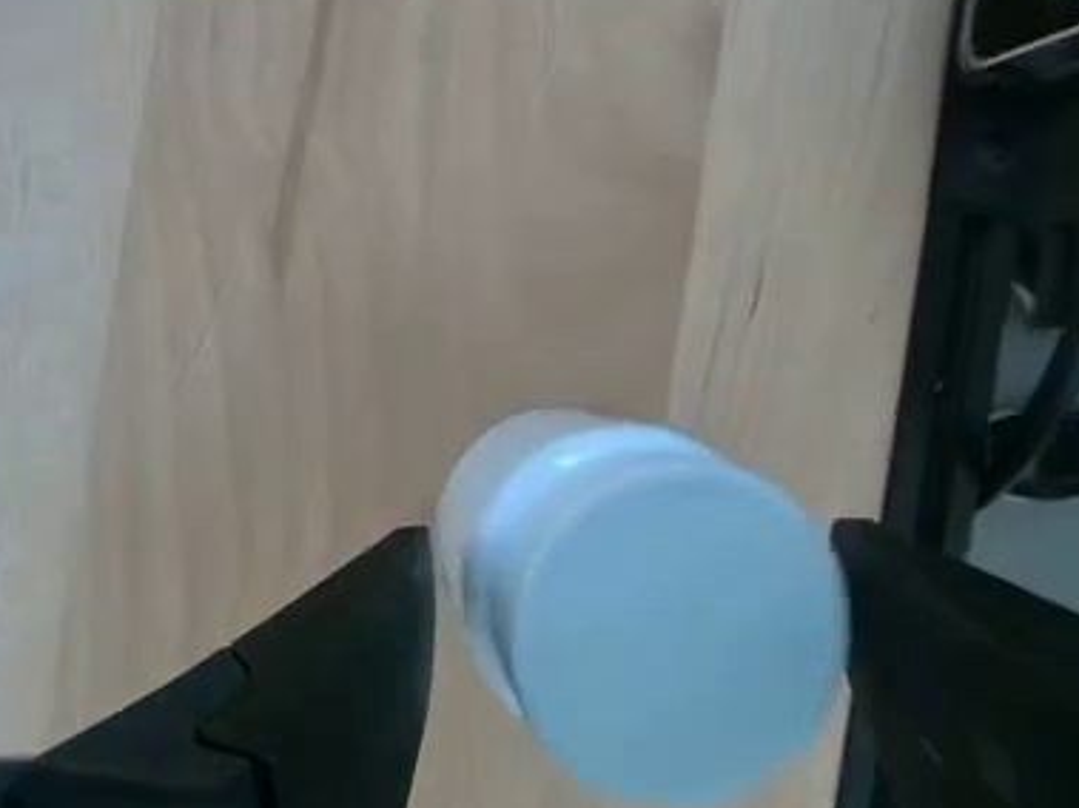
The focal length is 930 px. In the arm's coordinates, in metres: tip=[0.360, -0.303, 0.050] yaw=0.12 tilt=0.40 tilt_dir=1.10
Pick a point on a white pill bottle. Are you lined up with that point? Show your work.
White pill bottle: at (639, 613)
Spot straight below the gripper: (624, 551)
Error right in the image ≈ -0.005 m
Error up in the image ≈ -0.002 m
Image right, in the arm's axes = (cos(yaw), sin(yaw)) = (cos(0.12), sin(0.12)) = (0.993, 0.120)
Image up, in the arm's axes = (-sin(yaw), cos(yaw)) = (-0.120, 0.993)
Move = error right * image right + error up * image up = -0.005 * (0.993, 0.120) + (-0.002) * (-0.120, 0.993) = (-0.005, -0.003) m
Target = tip + move = (0.360, -0.303) + (-0.005, -0.003) = (0.355, -0.306) m
Distance to move = sqrt((-0.005)^2 + (-0.003)^2) = 0.006 m
Lined up (within 0.02 m)? 0.006 < 0.02, so yes
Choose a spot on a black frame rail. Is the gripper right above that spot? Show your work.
Black frame rail: at (1049, 297)
Spot straight below the gripper: (624, 551)
Error right in the image ≈ 0.087 m
Error up in the image ≈ 0.034 m
Image right, in the arm's axes = (cos(yaw), sin(yaw)) = (cos(0.12), sin(0.12)) = (0.993, 0.120)
Image up, in the arm's axes = (-sin(yaw), cos(yaw)) = (-0.120, 0.993)
Move = error right * image right + error up * image up = 0.087 * (0.993, 0.120) + 0.034 * (-0.120, 0.993) = (0.082, 0.044) m
Target = tip + move = (0.360, -0.303) + (0.082, 0.044) = (0.442, -0.259) m
Distance to move = sqrt(0.082^2 + 0.044^2) = 0.093 m
Lined up (within 0.02 m)? 0.093 >= 0.02, so no
